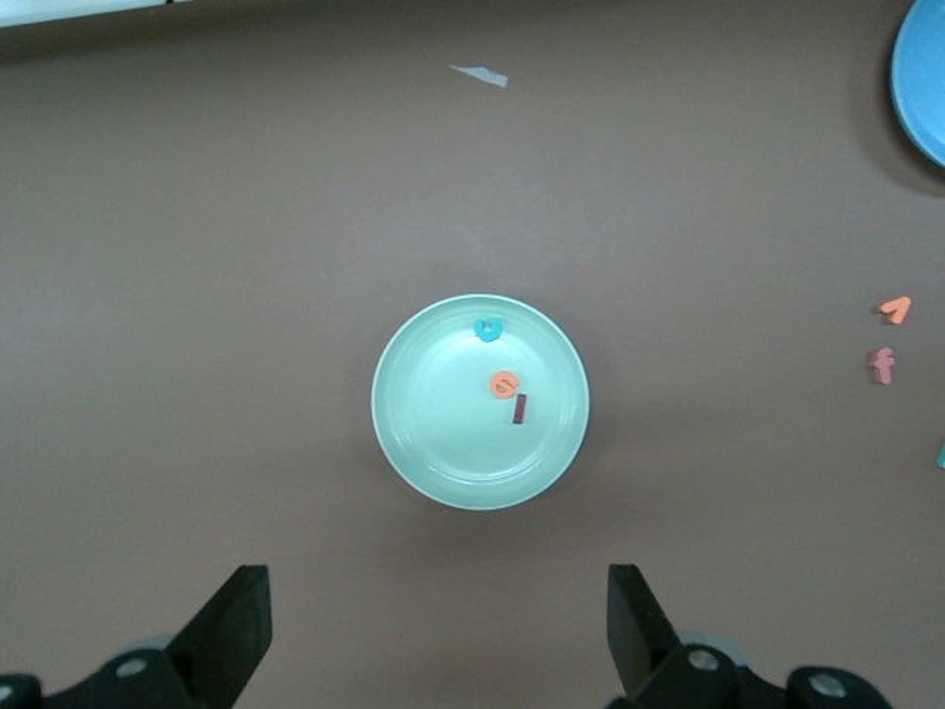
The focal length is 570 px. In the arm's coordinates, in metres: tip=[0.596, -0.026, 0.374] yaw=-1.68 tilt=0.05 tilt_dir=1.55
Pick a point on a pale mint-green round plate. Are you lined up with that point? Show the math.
Pale mint-green round plate: at (451, 436)
Going straight down, the gripper lands at: (487, 390)
Error right in the picture: about -0.036 m
Error up in the picture: about -0.043 m
Picture right, in the arm's axes = (cos(yaw), sin(yaw)) = (cos(-1.68), sin(-1.68)) = (-0.109, -0.994)
Picture up, in the arm's axes = (-sin(yaw), cos(yaw)) = (0.994, -0.109)
Move = error right * picture right + error up * picture up = -0.036 * (-0.109, -0.994) + (-0.043) * (0.994, -0.109) = (-0.039, 0.040) m
New position = tip + move = (0.596, -0.026) + (-0.039, 0.040) = (0.557, 0.014) m
Distance to move = sqrt((-0.039)^2 + 0.040^2) = 0.056 m
Lined up (within 0.02 m)? 0.056 >= 0.02, so no
